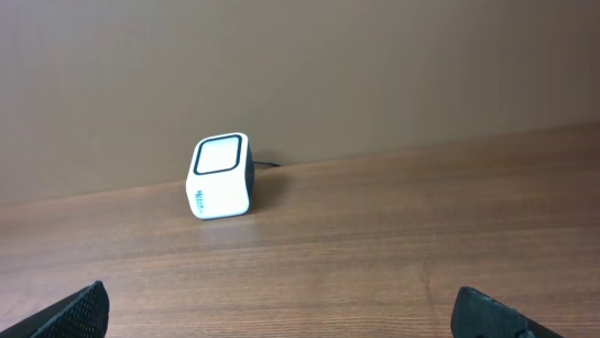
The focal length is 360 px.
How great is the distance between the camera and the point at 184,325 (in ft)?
1.11

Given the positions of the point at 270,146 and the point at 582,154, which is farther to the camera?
the point at 270,146

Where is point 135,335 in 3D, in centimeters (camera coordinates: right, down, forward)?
(-16.1, 16.3, 33.9)

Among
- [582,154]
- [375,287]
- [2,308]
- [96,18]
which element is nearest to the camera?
[375,287]

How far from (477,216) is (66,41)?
66.5 centimetres

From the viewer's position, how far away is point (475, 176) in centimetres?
49.3

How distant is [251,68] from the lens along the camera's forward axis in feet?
1.88

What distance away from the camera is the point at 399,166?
0.56 metres

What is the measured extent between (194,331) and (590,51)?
0.64 metres

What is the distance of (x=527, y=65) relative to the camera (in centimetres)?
54.4

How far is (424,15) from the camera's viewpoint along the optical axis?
522mm

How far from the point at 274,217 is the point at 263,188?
0.09m

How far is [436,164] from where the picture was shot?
0.55 metres

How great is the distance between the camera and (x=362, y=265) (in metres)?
0.37

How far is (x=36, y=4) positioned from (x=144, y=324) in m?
0.53

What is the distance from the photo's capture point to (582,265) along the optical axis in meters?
0.33

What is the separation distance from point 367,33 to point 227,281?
40.0 centimetres

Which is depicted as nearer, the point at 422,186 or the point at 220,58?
the point at 422,186

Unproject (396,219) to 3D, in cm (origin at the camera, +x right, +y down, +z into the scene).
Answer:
(11.6, 6.1, 43.8)

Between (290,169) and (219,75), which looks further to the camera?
(290,169)

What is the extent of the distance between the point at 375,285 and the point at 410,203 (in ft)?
0.50

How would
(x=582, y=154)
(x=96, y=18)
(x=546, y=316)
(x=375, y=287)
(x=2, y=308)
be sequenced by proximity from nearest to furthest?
(x=546, y=316) → (x=375, y=287) → (x=2, y=308) → (x=582, y=154) → (x=96, y=18)

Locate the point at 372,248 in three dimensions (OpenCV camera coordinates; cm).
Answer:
(7.9, 8.7, 39.6)
